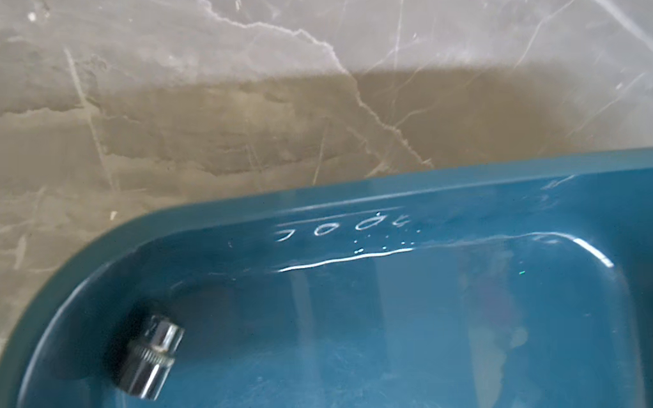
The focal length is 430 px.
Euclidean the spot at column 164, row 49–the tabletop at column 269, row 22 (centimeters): 4
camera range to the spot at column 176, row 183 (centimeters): 16
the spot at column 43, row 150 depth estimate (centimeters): 15
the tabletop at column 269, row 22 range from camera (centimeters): 18
